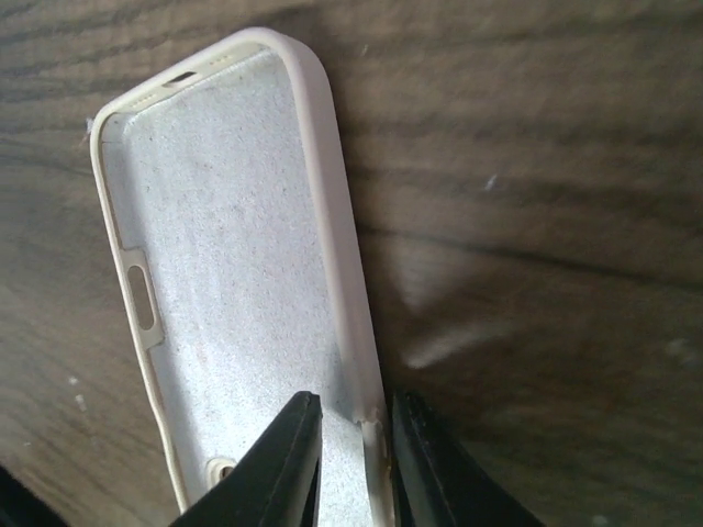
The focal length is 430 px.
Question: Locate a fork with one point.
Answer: I don't see the fork anywhere in the frame.

Question: Depth reading at the spot at pixel (537,167)?
Answer: Roughly 2.9 inches.

Question: From the viewpoint of this shot, is the cream phone case at (219,243) under 7 inches away?
Answer: yes

Question: Tell me how much more distant the spot at pixel (244,445) is than the spot at pixel (416,452).
Answer: 2.2 inches farther.

